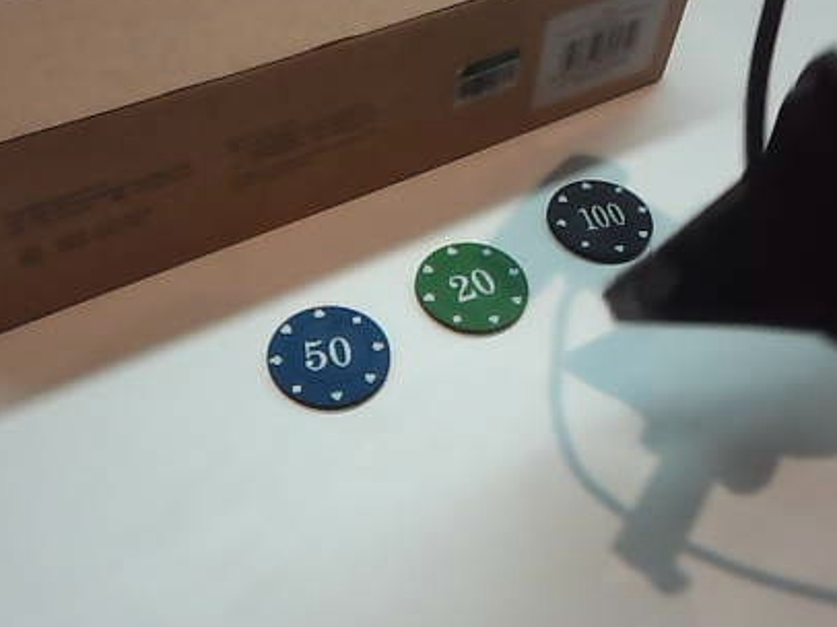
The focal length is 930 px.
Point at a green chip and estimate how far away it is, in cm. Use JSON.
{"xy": [473, 291], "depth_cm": 31.3}
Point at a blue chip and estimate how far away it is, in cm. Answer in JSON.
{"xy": [326, 355], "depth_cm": 29.2}
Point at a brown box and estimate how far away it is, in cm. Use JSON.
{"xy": [52, 143], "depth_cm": 25.1}
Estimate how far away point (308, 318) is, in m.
0.30
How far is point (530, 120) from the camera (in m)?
0.36
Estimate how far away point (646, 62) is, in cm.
37.9
